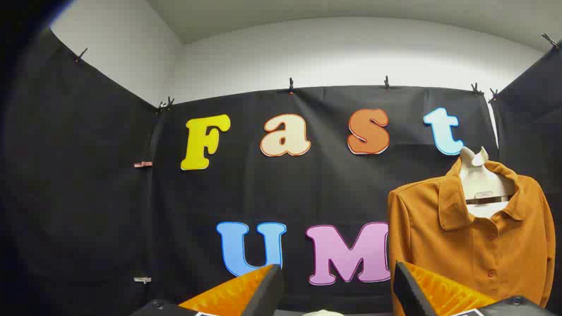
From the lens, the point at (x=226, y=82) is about 135.9 centimeters away.
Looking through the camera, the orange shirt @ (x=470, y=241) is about 27.7 centimeters away.
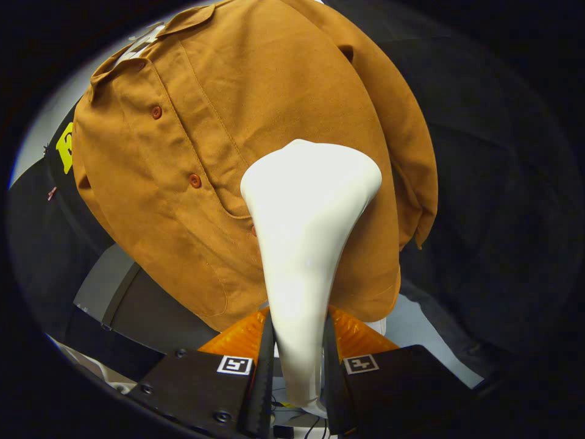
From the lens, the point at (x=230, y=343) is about 8.5 centimeters away.
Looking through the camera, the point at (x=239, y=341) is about 8.8 centimeters away.
